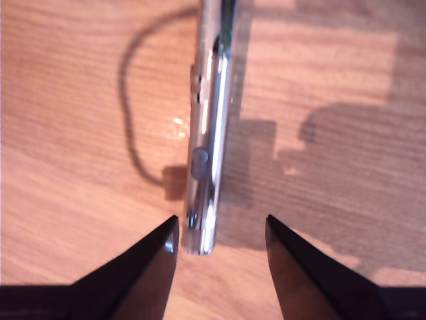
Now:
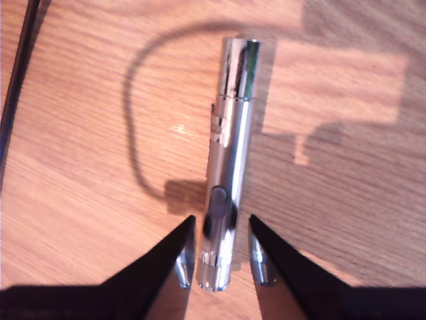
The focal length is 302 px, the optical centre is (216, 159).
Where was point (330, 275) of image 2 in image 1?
on the gripper
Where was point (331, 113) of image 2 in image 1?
[271, 60]
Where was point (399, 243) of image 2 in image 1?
[353, 183]
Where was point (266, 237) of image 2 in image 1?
on the gripper
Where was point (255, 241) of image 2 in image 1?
on the gripper
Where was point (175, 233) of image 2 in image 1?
on the gripper
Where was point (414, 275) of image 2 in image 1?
[372, 214]
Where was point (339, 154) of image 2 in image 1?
[284, 101]
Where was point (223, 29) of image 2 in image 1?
out of view
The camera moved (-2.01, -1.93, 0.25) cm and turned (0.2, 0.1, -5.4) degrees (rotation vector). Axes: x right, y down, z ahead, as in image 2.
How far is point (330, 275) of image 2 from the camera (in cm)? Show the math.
In image 1: it moves with the camera, so can't triangulate
Estimated depth ≈ 8.3 cm
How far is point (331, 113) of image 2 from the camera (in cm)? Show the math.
In image 1: (271, 60)
Lens distortion: small
Without the rotation = (271, 60) rotated by (-0.2, -0.1, 5.4) degrees = (279, 67)
Shift in x = 279 − 331 = -52 px
Pixels from centre = 279 − 216 = 63 px
Depth = (focal length × move right − pixels from centre × move ahead) ÷ shift = (302 × (-2.01) − 63 × 0.25) ÷ (-52) = (-607.02 − 15.75) ÷ (-52) = -622.77 ÷ (-52) = 12.0 cm
